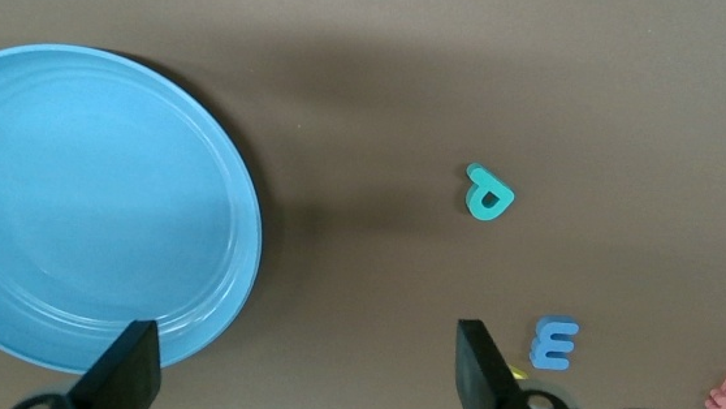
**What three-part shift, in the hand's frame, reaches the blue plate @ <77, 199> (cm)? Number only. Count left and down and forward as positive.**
(14.2, -1.7, 12.7)

